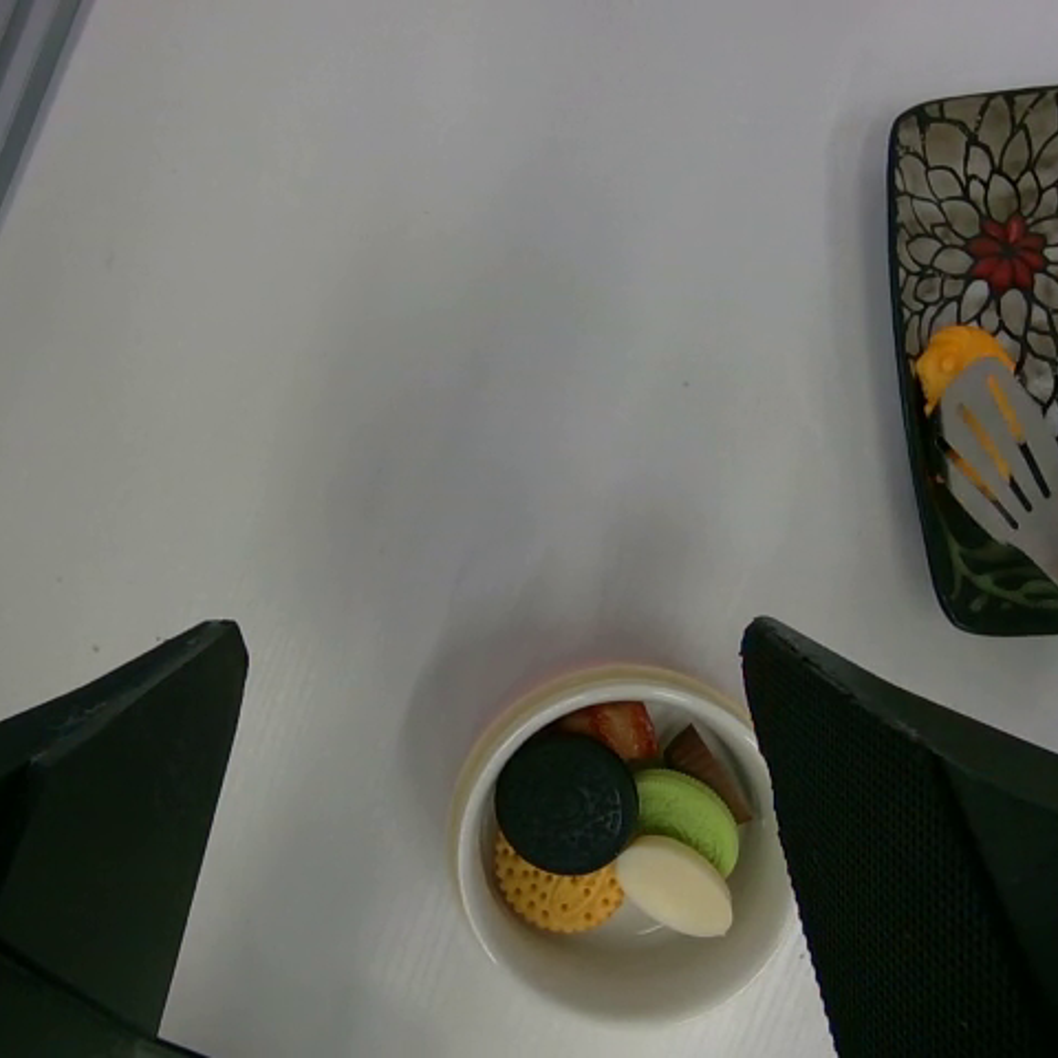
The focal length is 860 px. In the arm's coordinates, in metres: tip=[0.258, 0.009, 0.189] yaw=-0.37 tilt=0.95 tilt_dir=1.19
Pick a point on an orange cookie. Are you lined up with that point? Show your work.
Orange cookie: pixel (549, 902)
Spot straight below the gripper: (484, 616)
Gap right in the picture ≈ 0.022 m
Gap up in the picture ≈ -0.096 m
Picture right, in the arm's axes = (cos(yaw), sin(yaw)) = (cos(-0.37), sin(-0.37)) = (0.932, -0.362)
Picture up, in the arm's axes = (-sin(yaw), cos(yaw)) = (0.362, 0.932)
Move = gap right · picture right + gap up · picture up = 0.022 · (0.932, -0.362) + (-0.096) · (0.362, 0.932) = (-0.014, -0.097) m
New position = tip + move = (0.258, 0.009) + (-0.014, -0.097) = (0.244, -0.088) m
Distance to move = √((-0.014)² + (-0.097)²) = 0.098 m
Lined up (within 0.02 m)? 0.098 ≥ 0.02, so no
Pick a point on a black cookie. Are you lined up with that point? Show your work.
Black cookie: pixel (565, 792)
Spot straight below the gripper: (484, 616)
Gap right in the picture ≈ 0.027 m
Gap up in the picture ≈ -0.055 m
Picture right, in the arm's axes = (cos(yaw), sin(yaw)) = (cos(-0.37), sin(-0.37)) = (0.932, -0.362)
Picture up, in the arm's axes = (-sin(yaw), cos(yaw)) = (0.362, 0.932)
Move = gap right · picture right + gap up · picture up = 0.027 · (0.932, -0.362) + (-0.055) · (0.362, 0.932) = (0.005, -0.061) m
New position = tip + move = (0.258, 0.009) + (0.005, -0.061) = (0.263, -0.052) m
Distance to move = √(0.005² + (-0.061)²) = 0.061 m
Lined up (within 0.02 m)? 0.061 ≥ 0.02, so no
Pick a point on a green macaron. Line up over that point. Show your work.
Green macaron: pixel (682, 810)
Spot straight below the gripper: (484, 616)
Gap right in the picture ≈ 0.065 m
Gap up in the picture ≈ -0.062 m
Picture right, in the arm's axes = (cos(yaw), sin(yaw)) = (cos(-0.37), sin(-0.37)) = (0.932, -0.362)
Picture up, in the arm's axes = (-sin(yaw), cos(yaw)) = (0.362, 0.932)
Move = gap right · picture right + gap up · picture up = 0.065 · (0.932, -0.362) + (-0.062) · (0.362, 0.932) = (0.038, -0.081) m
New position = tip + move = (0.258, 0.009) + (0.038, -0.081) = (0.296, -0.072) m
Distance to move = √(0.038² + (-0.081)²) = 0.089 m
Already lined up (within 0.02 m)? 0.089 ≥ 0.02, so no
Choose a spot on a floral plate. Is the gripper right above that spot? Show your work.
Floral plate: pixel (1030, 197)
Spot straight below the gripper: (484, 616)
Gap right in the picture ≈ 0.201 m
Gap up in the picture ≈ 0.154 m
Picture right, in the arm's axes = (cos(yaw), sin(yaw)) = (cos(-0.37), sin(-0.37)) = (0.932, -0.362)
Picture up, in the arm's axes = (-sin(yaw), cos(yaw)) = (0.362, 0.932)
Move = gap right · picture right + gap up · picture up = 0.201 · (0.932, -0.362) + 0.154 · (0.362, 0.932) = (0.243, 0.071) m
New position = tip + move = (0.258, 0.009) + (0.243, 0.071) = (0.501, 0.080) m
Distance to move = √(0.243² + 0.071²) = 0.253 m
Lined up (within 0.02 m)? 0.253 ≥ 0.02, so no
